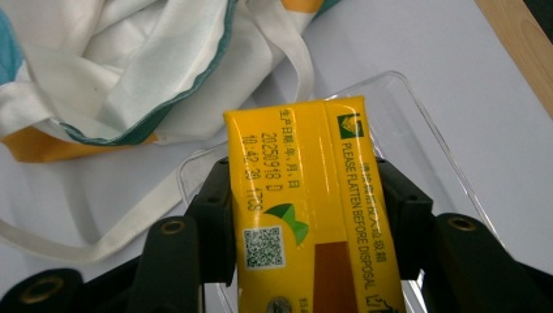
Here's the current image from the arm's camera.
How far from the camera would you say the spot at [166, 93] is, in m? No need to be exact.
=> 0.19 m
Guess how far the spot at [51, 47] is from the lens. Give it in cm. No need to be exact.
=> 23 cm
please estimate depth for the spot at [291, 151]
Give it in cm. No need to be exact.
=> 8 cm
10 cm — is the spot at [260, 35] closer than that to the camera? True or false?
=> False
